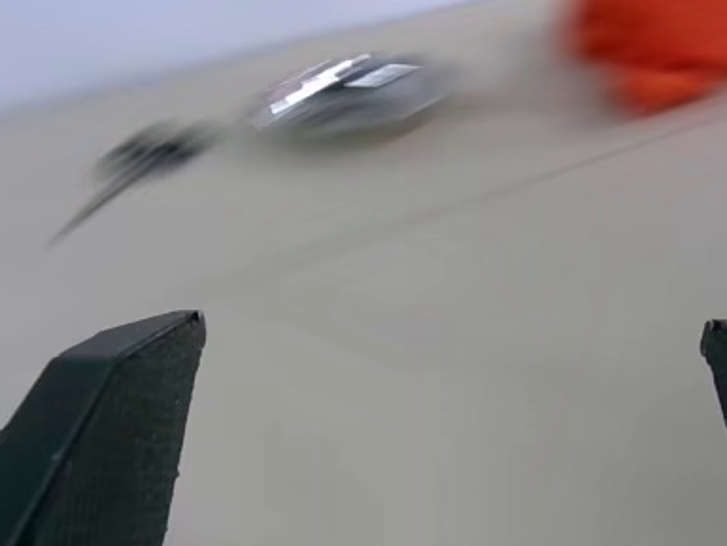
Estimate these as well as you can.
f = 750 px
Less than 200mm between the lens and pixel [57, 422]?
a. Yes
b. No
a.
Quick one: depth of pixel [84, 388]?
a. 71mm
b. 38mm
a.
what is distance of pixel [53, 480] to the camera
a. 8mm
b. 31mm
c. 15mm
d. 62mm
d.
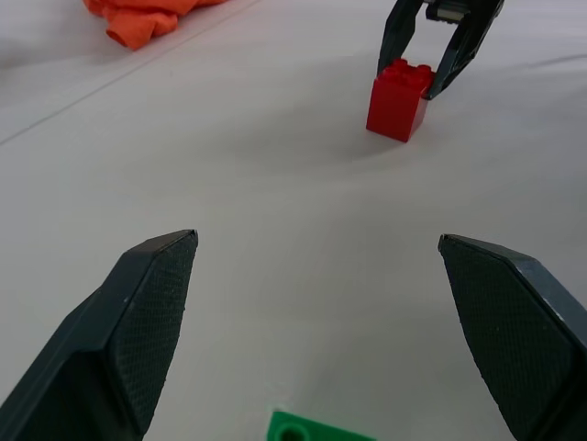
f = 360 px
Less than 40mm between the lens and pixel [545, 363]?
a. No
b. Yes
a.
Quick one: depth of pixel [138, 73]?
a. 508mm
b. 353mm
b.
what is distance of pixel [165, 322] to the camera
a. 53mm
b. 78mm
c. 168mm
d. 114mm
b.
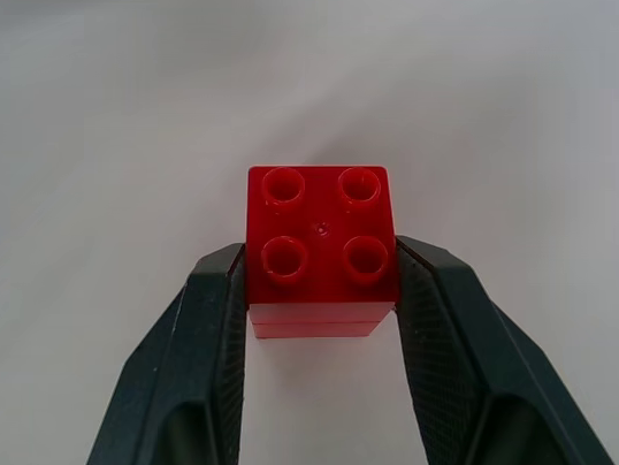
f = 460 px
Less than 300mm between the lens and pixel [326, 154]?
a. No
b. Yes
b.
Quick one: depth of pixel [336, 149]?
a. 76mm
b. 154mm
b.
what is distance of pixel [366, 314] to the camera
a. 96mm
b. 184mm
a.
